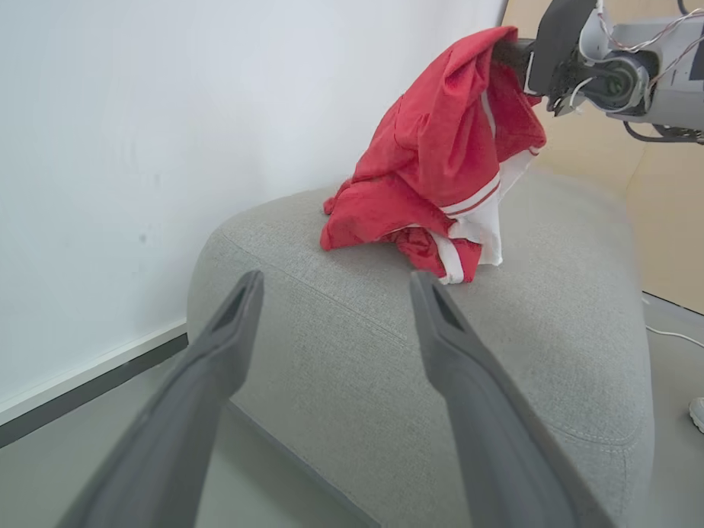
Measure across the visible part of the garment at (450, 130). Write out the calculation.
Real size ≈ 22.1 cm
Edge pixels: (405, 253), (487, 30)
Size in pixels = √((487 - 405)² + (253 - 30)²) = 238 px
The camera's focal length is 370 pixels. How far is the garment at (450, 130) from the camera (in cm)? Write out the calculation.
Depth = focal length · real size / size in pixels = 370 · 22.1 / 238 = 34.4 cm
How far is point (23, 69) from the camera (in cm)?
35.3
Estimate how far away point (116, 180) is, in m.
0.478
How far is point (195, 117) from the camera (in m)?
0.531
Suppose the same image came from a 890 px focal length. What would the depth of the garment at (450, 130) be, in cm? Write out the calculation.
Depth = focal length · real size / size in pixels = 890 · 22.1 / 238 = 82.6 cm
